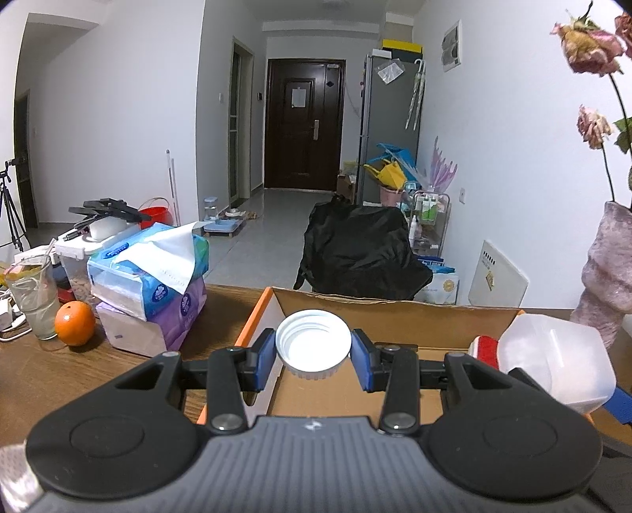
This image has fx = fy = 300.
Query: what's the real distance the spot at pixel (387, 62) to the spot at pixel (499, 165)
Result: ~5.9 feet.
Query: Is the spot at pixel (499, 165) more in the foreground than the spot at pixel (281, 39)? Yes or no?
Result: Yes.
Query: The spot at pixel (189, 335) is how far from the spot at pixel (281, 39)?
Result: ~15.4 feet.
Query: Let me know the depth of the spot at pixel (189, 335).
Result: ~1.2 feet.
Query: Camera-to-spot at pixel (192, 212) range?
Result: ~8.3 feet.
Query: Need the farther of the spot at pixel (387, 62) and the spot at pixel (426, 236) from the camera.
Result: The spot at pixel (387, 62).
